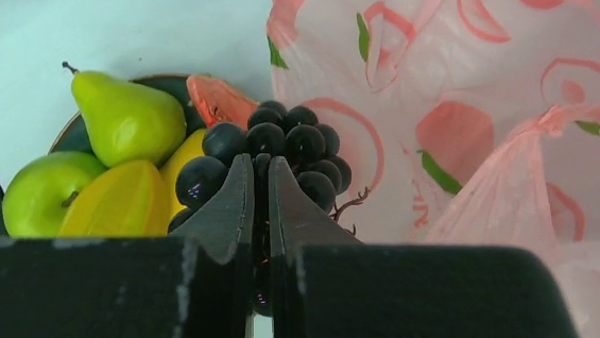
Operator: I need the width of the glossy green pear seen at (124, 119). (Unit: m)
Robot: Around 0.072 m, I'd say.
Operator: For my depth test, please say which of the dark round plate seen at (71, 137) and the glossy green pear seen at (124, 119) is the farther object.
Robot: The dark round plate is further away.
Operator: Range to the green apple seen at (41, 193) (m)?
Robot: Its depth is about 0.278 m.
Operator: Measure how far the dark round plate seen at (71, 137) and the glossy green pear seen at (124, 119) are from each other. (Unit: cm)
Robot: 8.0 cm
